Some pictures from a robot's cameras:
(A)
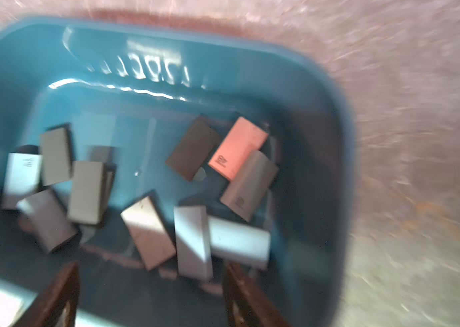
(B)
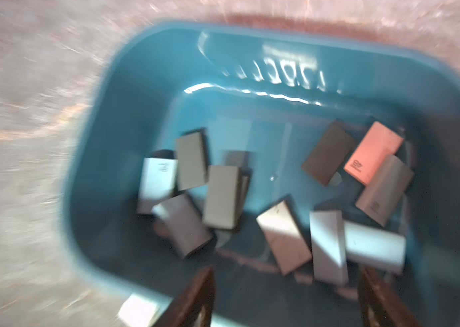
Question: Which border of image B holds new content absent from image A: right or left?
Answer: left

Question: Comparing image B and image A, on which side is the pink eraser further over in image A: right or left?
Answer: left

